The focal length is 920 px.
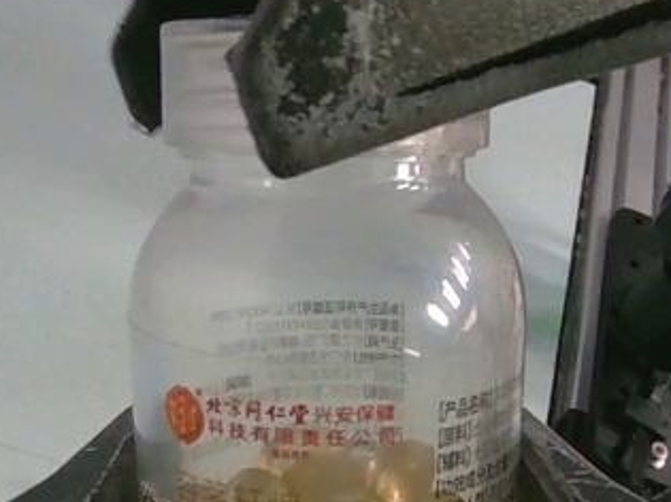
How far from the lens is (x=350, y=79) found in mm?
95

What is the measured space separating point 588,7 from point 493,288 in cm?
3.3

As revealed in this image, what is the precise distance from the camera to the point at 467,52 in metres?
0.100

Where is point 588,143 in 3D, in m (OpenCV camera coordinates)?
(0.183, -0.077, 0.666)

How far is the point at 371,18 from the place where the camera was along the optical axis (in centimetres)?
9.6

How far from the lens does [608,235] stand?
1.966 feet

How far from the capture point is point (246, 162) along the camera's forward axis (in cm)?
10.4

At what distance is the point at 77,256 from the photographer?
49.1 cm

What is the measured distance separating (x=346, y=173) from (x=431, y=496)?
3.8 centimetres

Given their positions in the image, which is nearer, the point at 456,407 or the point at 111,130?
the point at 456,407

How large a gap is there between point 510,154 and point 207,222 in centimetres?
55.0

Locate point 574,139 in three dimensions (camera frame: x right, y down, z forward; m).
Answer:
(0.171, -0.079, 0.661)

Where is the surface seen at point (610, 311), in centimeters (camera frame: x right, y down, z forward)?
(16.5, 3.7, 54.5)

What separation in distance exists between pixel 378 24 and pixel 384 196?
0.019m

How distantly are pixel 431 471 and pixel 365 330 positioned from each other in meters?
0.018

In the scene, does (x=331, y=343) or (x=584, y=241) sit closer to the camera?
(x=331, y=343)

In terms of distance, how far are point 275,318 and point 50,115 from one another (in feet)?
1.598

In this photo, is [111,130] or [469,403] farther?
[111,130]

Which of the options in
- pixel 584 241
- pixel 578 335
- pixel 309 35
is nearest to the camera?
pixel 309 35

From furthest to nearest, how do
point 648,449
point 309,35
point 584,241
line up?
point 584,241 → point 648,449 → point 309,35

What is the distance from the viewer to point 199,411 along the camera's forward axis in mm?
101

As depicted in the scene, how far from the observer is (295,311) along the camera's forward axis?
98 mm

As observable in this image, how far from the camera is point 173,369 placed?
10.2cm
